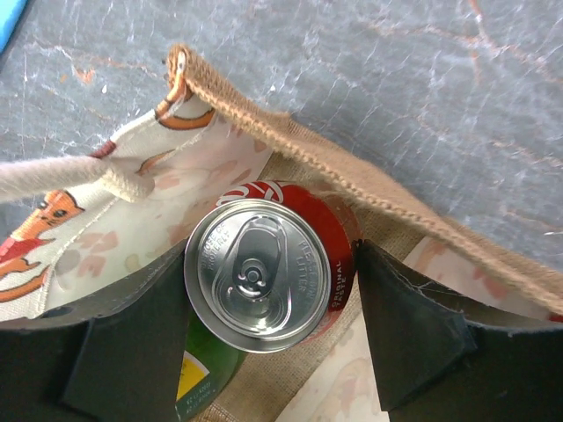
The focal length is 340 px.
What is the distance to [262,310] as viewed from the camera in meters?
0.118

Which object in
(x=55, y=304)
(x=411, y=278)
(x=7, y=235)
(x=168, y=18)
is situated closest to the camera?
(x=411, y=278)

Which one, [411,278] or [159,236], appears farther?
[159,236]

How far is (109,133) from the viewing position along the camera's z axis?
26.6cm

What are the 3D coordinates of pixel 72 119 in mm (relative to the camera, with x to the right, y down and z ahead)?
(-166, -74, 271)

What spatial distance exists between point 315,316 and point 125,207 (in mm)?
92

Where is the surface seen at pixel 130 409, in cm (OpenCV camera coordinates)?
(-3.7, 4.8, 8.3)

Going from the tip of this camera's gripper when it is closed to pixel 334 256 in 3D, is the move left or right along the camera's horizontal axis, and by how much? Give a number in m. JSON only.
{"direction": "right", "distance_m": 0.020}

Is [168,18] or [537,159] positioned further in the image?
[168,18]

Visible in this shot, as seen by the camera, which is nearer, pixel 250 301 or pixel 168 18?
pixel 250 301

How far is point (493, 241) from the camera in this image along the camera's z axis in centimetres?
22.4

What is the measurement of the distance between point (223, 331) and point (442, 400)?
7.2 centimetres

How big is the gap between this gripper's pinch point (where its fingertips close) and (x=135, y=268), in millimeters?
95

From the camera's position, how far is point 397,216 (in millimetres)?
88

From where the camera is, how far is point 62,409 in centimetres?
6.1

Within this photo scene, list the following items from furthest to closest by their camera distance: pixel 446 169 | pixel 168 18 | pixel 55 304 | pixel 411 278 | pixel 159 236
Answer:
pixel 168 18
pixel 446 169
pixel 159 236
pixel 55 304
pixel 411 278

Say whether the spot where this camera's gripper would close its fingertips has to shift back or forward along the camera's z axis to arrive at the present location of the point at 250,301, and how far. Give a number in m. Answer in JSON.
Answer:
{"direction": "back", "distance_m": 0.031}

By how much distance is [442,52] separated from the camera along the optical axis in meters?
0.218

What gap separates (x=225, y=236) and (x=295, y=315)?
0.118ft

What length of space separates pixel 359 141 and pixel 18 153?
276 millimetres

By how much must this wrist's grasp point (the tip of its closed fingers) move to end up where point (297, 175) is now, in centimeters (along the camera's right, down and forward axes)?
(1.3, -4.2, 8.8)

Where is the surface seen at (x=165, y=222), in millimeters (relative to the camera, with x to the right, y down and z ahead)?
(-65, 6, 192)

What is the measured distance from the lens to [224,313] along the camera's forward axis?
0.396ft

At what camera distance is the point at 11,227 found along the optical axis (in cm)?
29.2

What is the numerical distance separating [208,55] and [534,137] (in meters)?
0.223

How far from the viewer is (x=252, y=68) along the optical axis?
0.241 metres

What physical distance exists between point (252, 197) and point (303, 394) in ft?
0.615
